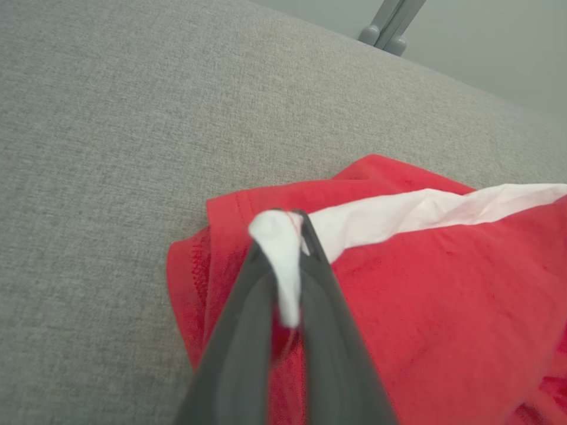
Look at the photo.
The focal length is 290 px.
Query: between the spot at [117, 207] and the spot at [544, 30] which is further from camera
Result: spot at [544, 30]
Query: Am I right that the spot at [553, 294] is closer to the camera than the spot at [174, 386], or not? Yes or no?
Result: No.
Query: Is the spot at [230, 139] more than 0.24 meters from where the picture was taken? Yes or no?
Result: No.
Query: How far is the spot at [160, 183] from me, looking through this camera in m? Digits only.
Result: 0.14
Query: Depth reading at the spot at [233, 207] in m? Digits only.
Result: 0.13
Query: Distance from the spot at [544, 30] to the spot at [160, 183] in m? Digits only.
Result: 0.85
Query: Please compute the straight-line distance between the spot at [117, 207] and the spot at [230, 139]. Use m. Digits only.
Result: 0.07
